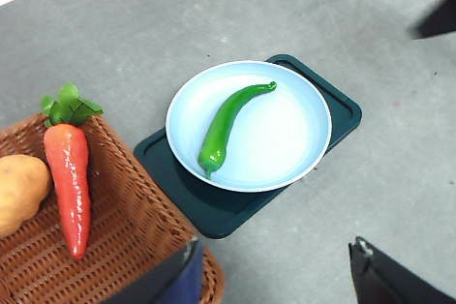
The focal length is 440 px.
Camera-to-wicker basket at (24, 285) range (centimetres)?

approx. 42.7 centimeters

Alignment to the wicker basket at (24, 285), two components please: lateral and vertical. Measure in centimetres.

24.5 centimeters left, 18.7 centimeters down

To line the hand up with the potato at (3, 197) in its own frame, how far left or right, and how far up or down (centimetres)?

26.2 centimeters left, 10.5 centimeters down

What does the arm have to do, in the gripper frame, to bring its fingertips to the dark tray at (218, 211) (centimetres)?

6.7 centimeters left, 15.0 centimeters down, 32.7 centimeters forward

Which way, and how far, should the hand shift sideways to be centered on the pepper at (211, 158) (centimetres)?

7.6 centimeters left

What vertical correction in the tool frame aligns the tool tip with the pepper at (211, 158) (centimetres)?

9.6 centimeters down

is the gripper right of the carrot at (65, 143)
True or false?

true

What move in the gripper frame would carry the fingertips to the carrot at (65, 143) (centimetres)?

21.8 centimeters left, 6.7 centimeters down, 31.5 centimeters forward

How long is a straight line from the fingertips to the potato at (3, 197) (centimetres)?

approx. 39.0 centimeters

